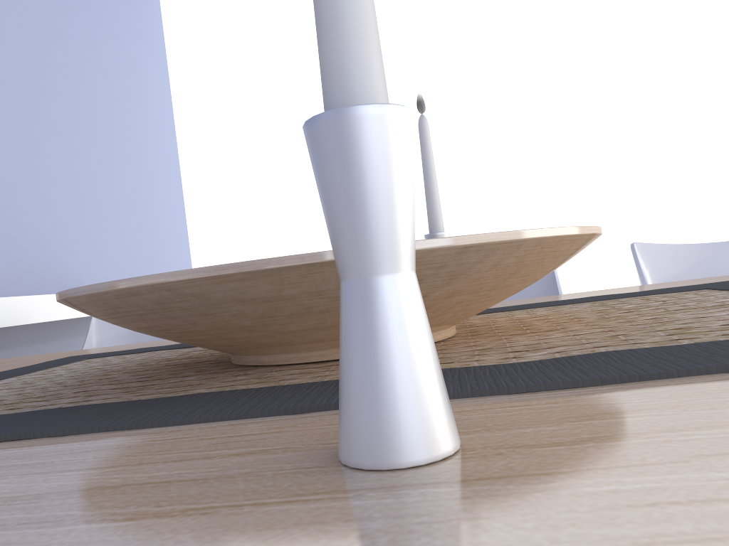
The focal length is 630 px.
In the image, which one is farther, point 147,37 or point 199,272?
point 147,37

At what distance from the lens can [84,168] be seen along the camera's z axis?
2.47 metres

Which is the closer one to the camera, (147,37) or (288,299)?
(288,299)

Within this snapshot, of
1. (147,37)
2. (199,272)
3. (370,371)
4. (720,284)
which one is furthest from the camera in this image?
(147,37)

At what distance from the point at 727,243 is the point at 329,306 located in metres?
1.17

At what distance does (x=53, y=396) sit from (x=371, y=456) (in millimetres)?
395

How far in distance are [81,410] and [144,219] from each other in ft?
8.67

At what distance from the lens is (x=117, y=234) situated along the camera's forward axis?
2648 millimetres

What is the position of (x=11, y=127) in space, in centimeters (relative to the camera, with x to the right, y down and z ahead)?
(-116, -48, 208)

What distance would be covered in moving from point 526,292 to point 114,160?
204 cm

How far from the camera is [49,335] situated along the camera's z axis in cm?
214

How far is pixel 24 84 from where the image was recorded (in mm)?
2172

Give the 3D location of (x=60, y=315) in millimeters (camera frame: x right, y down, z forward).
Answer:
(-712, 99, 1481)

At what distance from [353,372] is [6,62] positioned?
2335 mm

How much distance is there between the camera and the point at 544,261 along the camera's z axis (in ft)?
1.54

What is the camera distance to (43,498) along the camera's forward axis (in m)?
0.23

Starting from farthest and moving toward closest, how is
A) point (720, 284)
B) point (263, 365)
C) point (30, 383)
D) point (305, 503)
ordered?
point (720, 284), point (30, 383), point (263, 365), point (305, 503)

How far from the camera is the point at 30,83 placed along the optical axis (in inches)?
86.9

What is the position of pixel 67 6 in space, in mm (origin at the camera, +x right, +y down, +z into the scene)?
(-1171, -1056, 2494)

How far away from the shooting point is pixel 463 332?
617 mm

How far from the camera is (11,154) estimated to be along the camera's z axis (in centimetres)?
206

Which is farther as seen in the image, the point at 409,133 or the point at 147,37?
the point at 147,37

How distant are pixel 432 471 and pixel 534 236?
0.81 ft
